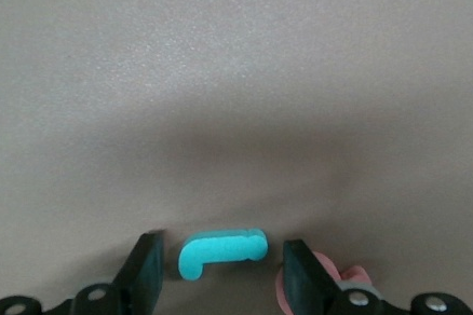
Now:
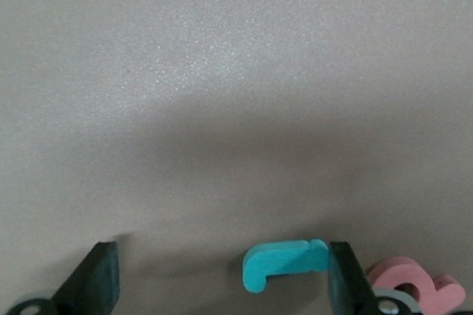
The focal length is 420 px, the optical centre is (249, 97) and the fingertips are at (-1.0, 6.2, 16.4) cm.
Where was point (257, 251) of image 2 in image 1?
[194, 239]
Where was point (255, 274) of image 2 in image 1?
[191, 261]
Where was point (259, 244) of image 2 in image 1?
[198, 232]
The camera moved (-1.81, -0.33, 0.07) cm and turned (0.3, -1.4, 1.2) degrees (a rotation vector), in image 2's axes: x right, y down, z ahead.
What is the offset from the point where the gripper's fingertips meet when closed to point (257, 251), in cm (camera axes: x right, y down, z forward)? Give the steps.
In image 1: (194, 239)
Lens distortion: small
With the camera's turn undone = (194, 239) rotated by (-0.3, 1.4, -1.2) degrees = (207, 242)
Disparity in x = 207 - 257 = -50 px
Pixels from centre = 207 - 249 = -42 px
Depth = (focal length * move right - pixels from centre * move ahead) / disparity = (420 * (-1.81) - (-42) * 0.07) / (-50) = (-760.2 - (-2.94)) / (-50) = -757.26 / (-50) = 15.1 cm
Right of the camera = (x - centre x) * depth / focal length = (257 - 249) * 15.1 / 420 = 0.3 cm
Down from the camera = (y - centre y) * depth / focal length = (251 - 97) * 15.1 / 420 = 5.5 cm
From the fingertips = (right, down, depth) - fingertips = (0.3, 5.5, 15.1) - (-1.0, 6.2, 16.4) = (1.3, -0.7, -1.3) cm
Would the fingertips close on that exact spot? yes
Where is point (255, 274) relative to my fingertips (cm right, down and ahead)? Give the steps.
In image 1: (191, 261)
Lens distortion: small
With the camera's turn undone = (191, 261) rotated by (-0.3, 1.4, -1.2) degrees = (205, 264)
Disparity in x = 205 - 255 = -50 px
Pixels from centre = 205 - 249 = -44 px
Depth = (focal length * move right - pixels from centre * move ahead) / disparity = (420 * (-1.81) - (-44) * 0.07) / (-50) = (-760.2 - (-3.08)) / (-50) = -757.12 / (-50) = 15.1 cm
Right of the camera = (x - centre x) * depth / focal length = (255 - 249) * 15.1 / 420 = 0.2 cm
Down from the camera = (y - centre y) * depth / focal length = (274 - 97) * 15.1 / 420 = 6.4 cm
From the fingertips = (right, down, depth) - fingertips = (0.2, 6.4, 15.1) - (-1.0, 6.2, 16.4) = (1.2, 0.2, -1.3) cm
Would the fingertips close on that exact spot? yes
